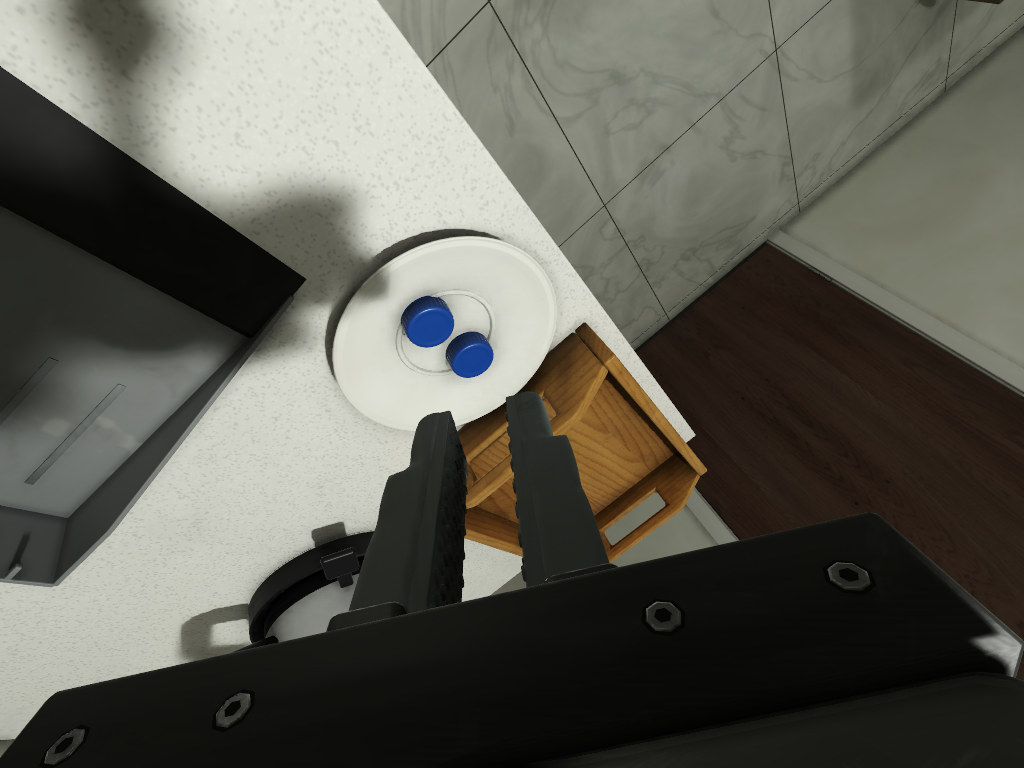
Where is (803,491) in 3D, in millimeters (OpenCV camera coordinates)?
(849, 313, 1439)

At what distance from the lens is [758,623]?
0.052 meters

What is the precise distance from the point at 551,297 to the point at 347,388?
0.142 m

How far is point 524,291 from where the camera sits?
1.045ft

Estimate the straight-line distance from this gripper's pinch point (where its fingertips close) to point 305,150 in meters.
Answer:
0.170

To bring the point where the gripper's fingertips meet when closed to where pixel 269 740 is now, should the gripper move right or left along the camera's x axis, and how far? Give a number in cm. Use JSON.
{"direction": "left", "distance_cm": 1.8}

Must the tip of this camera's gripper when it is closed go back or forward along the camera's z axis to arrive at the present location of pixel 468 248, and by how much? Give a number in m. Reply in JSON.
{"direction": "forward", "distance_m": 0.125}

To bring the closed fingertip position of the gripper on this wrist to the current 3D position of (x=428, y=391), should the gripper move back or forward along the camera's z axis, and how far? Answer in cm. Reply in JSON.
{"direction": "forward", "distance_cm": 19.5}

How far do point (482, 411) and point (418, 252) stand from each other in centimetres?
14.2

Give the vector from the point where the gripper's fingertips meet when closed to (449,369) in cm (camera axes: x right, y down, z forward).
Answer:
(-3.6, -2.5, 19.5)

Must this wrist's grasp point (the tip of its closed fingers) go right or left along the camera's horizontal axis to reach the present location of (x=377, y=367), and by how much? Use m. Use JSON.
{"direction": "left", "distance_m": 0.077}

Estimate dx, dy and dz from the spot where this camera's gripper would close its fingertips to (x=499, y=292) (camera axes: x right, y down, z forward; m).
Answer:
(0.000, -0.073, 0.165)

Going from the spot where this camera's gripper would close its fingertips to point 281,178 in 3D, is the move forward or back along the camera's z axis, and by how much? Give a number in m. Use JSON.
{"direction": "forward", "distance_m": 0.081}

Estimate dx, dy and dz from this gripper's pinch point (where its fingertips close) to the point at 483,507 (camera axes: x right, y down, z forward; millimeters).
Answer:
(-20, 105, 327)

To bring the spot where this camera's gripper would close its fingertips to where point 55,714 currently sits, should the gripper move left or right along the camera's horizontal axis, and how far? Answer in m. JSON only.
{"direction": "left", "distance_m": 0.050}

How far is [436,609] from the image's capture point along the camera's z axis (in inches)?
2.51

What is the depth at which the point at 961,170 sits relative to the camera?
5.187 ft

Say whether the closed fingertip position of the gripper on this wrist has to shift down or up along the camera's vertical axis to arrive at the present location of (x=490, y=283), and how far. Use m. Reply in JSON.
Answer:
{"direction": "up", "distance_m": 0.077}

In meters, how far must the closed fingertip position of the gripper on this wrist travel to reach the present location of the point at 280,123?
0.174

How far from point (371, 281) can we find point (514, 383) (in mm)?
139
